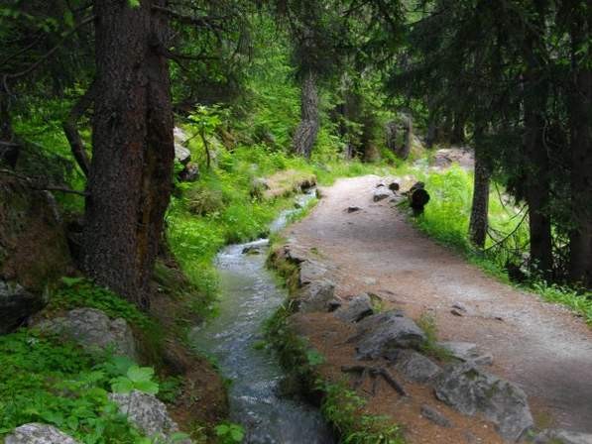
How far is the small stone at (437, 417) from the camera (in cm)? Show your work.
Endpoints: (420, 407), (450, 426)
True size ~ 34.4 cm
Size in pixels = sqrt((450 - 420)**2 + (426 - 407)**2) = 36 px
Focal length ~ 530 px
Distance from the camera = focal length * true size / size in pixels = 530 * 34.4 / 36 = 506.4 cm
